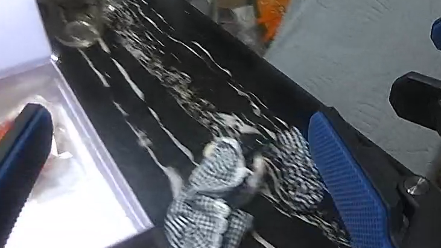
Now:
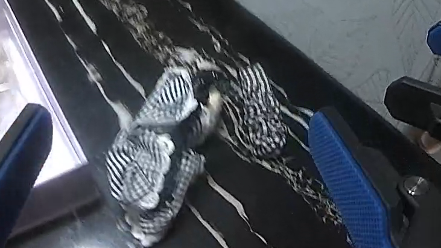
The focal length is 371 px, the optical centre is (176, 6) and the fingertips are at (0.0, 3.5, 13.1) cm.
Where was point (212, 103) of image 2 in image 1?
[257, 167]
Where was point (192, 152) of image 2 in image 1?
[241, 212]
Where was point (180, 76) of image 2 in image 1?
[230, 145]
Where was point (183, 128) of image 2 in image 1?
[233, 192]
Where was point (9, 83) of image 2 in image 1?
[66, 150]
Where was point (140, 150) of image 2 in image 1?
[197, 213]
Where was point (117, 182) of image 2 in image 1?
[178, 241]
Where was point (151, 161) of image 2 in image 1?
[207, 222]
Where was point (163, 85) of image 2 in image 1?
[215, 154]
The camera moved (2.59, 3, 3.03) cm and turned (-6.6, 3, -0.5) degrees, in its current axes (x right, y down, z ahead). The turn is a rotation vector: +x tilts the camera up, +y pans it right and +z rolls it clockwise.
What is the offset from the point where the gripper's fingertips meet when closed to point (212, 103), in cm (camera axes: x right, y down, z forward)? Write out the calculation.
In image 1: (257, 167)
Lens distortion: too large to triangulate
Depth ≈ 29.5 cm
Right of the camera ≈ 2.9 cm
Down from the camera ≈ 7.9 cm
From the fingertips = (right, down, depth) - fingertips = (2.9, 7.9, 29.5) - (0.0, 3.5, 13.1) = (2.9, 4.4, 16.4) cm
Between the fingers? no
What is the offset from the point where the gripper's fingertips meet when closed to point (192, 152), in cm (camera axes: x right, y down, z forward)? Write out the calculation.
In image 1: (241, 212)
Lens distortion: too large to triangulate
Depth ≈ 25.7 cm
Right of the camera ≈ 1.2 cm
Down from the camera ≈ 10.7 cm
From the fingertips = (right, down, depth) - fingertips = (1.2, 10.7, 25.7) - (0.0, 3.5, 13.1) = (1.2, 7.2, 12.6) cm
Between the fingers? no
